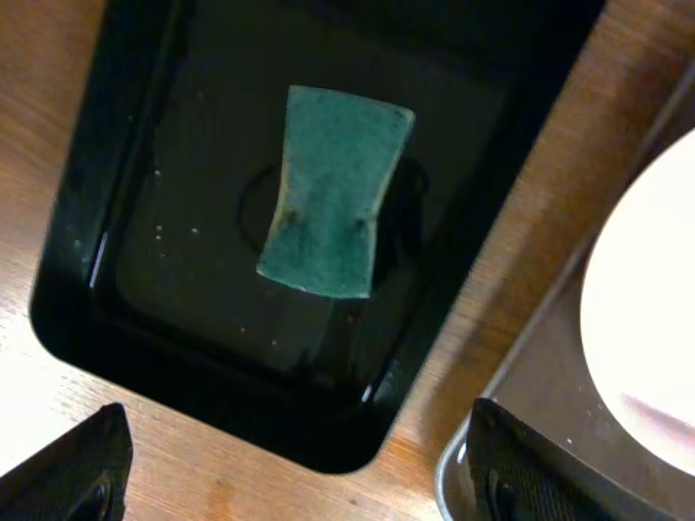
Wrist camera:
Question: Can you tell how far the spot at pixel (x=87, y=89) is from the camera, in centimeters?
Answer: 19.6 centimeters

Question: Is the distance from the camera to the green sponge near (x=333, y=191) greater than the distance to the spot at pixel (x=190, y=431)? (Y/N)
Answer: N

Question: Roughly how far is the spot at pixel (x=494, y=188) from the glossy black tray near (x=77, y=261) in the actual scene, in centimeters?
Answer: 21.6 centimeters

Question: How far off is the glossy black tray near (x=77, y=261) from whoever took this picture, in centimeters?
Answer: 23.9 centimeters

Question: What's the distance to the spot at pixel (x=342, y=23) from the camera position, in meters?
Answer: 0.226 meters

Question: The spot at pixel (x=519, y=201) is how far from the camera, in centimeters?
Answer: 24.1 centimeters

